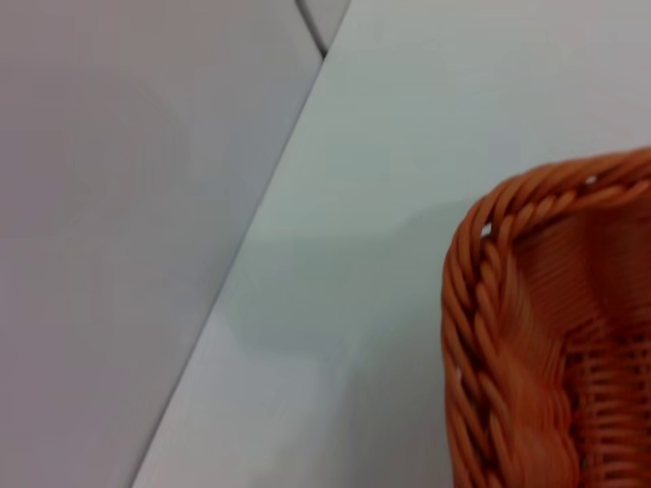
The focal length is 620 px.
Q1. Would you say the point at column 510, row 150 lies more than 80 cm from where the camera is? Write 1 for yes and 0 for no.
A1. 0

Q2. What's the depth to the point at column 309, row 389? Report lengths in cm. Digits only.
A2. 32.2

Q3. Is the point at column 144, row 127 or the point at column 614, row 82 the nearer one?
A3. point at column 144, row 127

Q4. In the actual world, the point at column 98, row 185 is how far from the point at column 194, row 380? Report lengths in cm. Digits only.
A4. 13.0

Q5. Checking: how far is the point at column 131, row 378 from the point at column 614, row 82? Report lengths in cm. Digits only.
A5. 29.9

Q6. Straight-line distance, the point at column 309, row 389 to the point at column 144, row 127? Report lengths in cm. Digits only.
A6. 15.4

